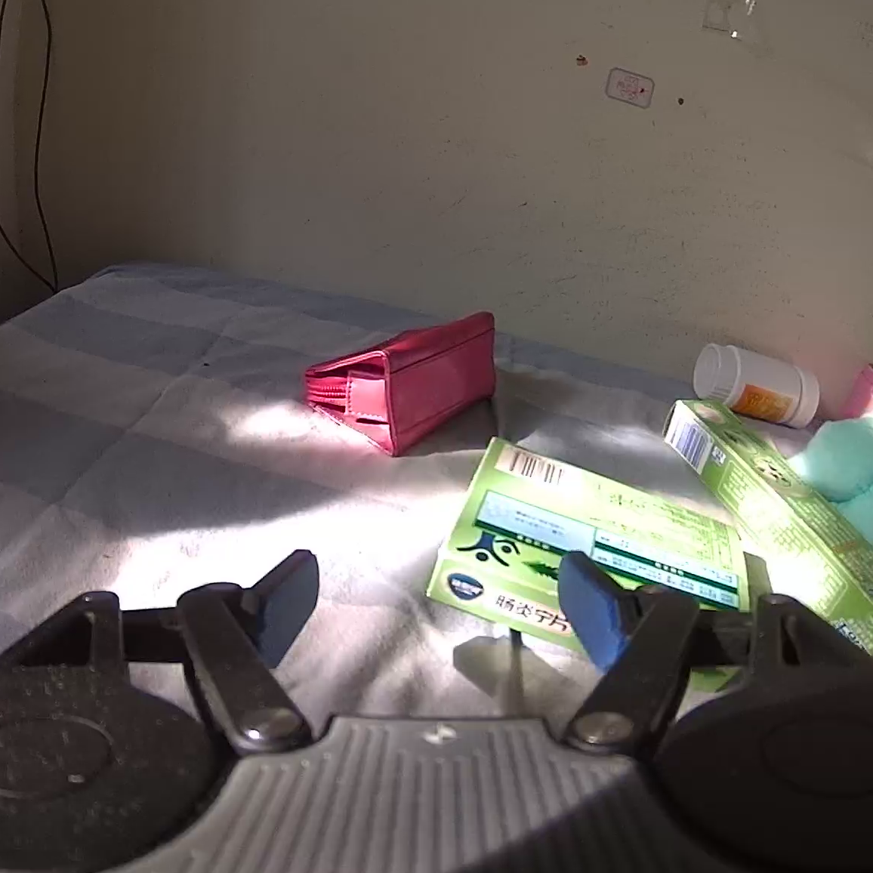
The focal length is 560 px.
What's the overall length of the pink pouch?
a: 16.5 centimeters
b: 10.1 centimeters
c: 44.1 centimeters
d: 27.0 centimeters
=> b: 10.1 centimeters
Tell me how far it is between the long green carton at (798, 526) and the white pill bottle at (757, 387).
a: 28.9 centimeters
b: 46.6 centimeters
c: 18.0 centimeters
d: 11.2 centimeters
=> c: 18.0 centimeters
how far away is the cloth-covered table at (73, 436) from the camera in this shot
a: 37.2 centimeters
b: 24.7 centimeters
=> b: 24.7 centimeters
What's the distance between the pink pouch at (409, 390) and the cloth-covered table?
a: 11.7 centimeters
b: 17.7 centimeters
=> b: 17.7 centimeters
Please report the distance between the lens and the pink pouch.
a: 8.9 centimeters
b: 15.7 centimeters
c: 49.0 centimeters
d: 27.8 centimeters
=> d: 27.8 centimeters
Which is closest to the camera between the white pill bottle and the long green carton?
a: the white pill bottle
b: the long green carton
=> b: the long green carton
